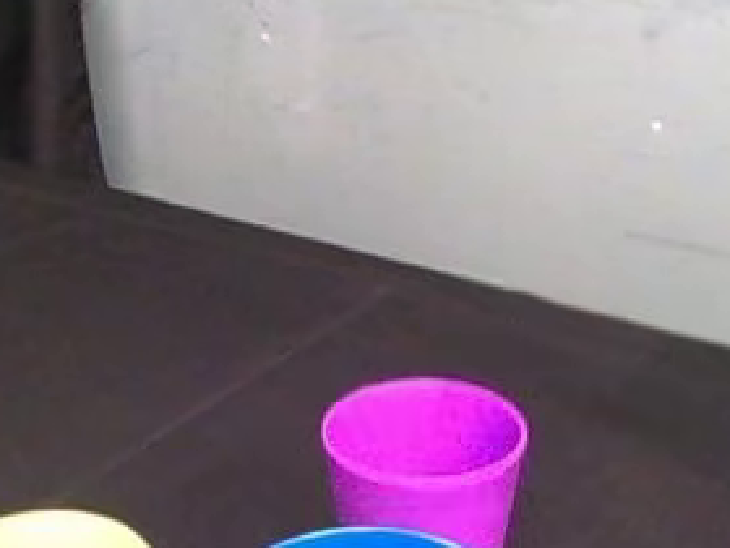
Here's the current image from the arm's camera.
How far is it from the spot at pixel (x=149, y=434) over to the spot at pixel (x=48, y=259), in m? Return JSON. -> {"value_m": 0.244}
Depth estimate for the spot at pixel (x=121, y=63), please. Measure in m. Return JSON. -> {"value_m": 1.151}
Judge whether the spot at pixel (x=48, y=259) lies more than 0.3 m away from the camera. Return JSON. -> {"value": true}
